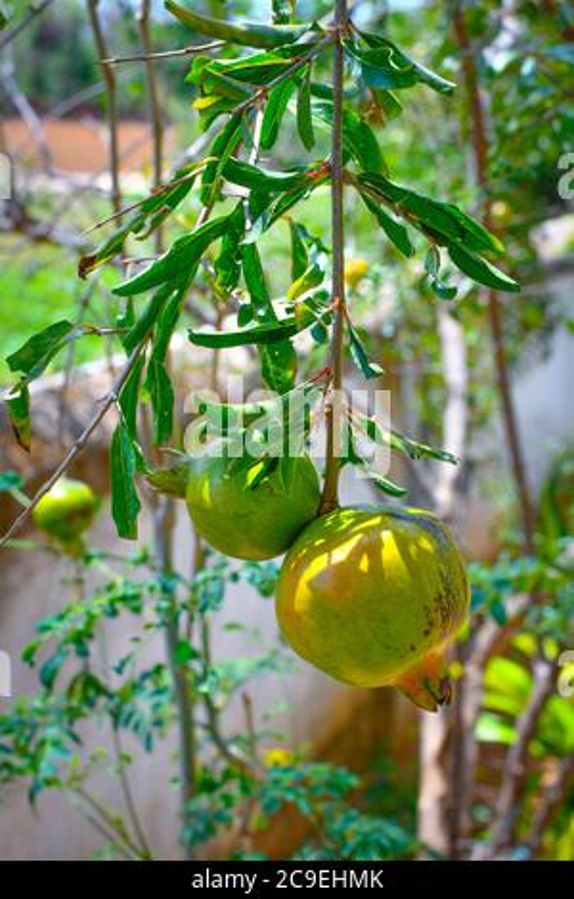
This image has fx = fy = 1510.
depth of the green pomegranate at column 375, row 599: 61.9 cm.
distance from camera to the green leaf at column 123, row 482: 66.8 cm.
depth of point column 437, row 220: 65.5 cm.
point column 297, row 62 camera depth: 65.3 cm.
